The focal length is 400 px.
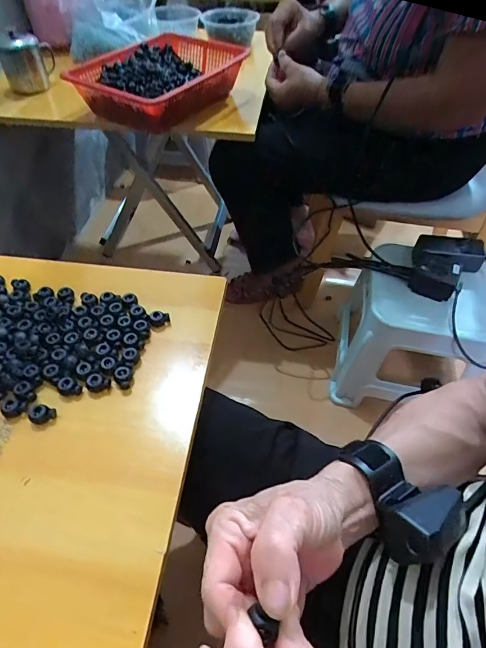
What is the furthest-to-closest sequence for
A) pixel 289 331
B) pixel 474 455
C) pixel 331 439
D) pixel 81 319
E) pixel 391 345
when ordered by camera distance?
1. pixel 289 331
2. pixel 331 439
3. pixel 391 345
4. pixel 81 319
5. pixel 474 455

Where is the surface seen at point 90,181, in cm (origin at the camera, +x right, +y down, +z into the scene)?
(-51.0, -47.6, 134.6)

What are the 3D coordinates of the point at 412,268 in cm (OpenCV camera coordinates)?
(33.9, -11.1, 80.8)

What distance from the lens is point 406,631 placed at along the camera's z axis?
0.26 m

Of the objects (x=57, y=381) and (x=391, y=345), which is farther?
(x=391, y=345)

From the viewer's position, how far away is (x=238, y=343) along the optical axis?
1017 millimetres

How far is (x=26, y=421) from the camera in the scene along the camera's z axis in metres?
0.37

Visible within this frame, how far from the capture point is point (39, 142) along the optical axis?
111.5 centimetres

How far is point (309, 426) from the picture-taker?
0.93 meters

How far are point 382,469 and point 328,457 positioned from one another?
0.14 m

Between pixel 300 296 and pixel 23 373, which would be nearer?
pixel 23 373

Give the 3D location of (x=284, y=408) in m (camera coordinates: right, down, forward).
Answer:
(0.099, 0.202, 0.963)

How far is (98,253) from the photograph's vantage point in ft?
4.51

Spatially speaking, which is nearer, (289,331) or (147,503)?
(147,503)

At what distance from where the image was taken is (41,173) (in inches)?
45.95

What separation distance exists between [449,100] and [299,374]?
0.62 meters

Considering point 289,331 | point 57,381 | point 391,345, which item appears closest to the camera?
point 57,381

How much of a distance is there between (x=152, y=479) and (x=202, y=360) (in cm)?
12.3

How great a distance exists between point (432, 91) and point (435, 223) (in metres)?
0.35

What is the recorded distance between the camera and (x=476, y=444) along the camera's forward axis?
0.33 metres

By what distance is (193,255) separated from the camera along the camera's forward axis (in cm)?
121.8

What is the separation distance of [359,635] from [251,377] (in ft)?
2.37

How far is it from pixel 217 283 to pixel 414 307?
0.46 metres
